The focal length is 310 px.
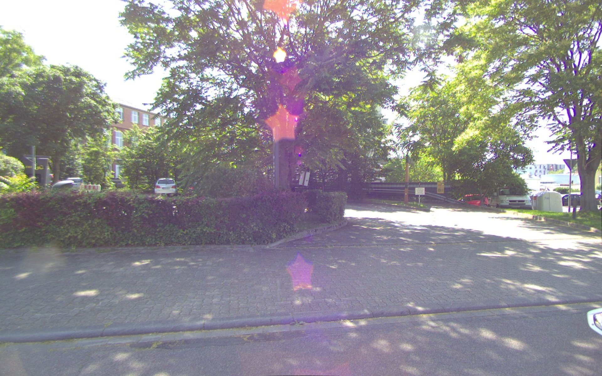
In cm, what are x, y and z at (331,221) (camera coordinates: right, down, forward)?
(91, 98, 1009)

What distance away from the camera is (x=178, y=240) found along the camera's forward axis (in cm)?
657

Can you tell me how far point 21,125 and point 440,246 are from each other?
20.5m

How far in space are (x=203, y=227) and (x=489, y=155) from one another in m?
19.8

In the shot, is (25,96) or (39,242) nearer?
(39,242)

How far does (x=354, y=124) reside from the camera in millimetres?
8605

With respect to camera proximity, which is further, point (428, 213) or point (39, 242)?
point (428, 213)

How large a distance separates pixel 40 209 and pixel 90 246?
3.60 ft

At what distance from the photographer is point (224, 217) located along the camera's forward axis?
22.1ft

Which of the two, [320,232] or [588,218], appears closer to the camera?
[320,232]

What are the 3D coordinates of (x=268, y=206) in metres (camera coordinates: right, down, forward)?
(-0.79, 0.35, 7.00)

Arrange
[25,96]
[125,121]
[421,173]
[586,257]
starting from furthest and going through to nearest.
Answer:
1. [125,121]
2. [421,173]
3. [25,96]
4. [586,257]

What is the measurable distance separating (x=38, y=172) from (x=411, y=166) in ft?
94.4

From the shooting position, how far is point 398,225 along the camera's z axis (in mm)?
10796

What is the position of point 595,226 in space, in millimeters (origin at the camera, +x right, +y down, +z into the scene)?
(9741, 1158, 10303)

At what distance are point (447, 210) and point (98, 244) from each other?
16663 millimetres

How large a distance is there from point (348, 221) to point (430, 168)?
2240cm

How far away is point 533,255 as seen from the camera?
679cm

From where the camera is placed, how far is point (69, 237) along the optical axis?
6.10m

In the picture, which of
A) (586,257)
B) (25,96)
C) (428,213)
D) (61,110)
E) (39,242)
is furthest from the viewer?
(61,110)

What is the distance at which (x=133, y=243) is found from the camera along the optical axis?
21.0 feet

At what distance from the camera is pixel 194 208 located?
21.8 feet

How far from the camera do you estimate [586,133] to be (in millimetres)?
12723
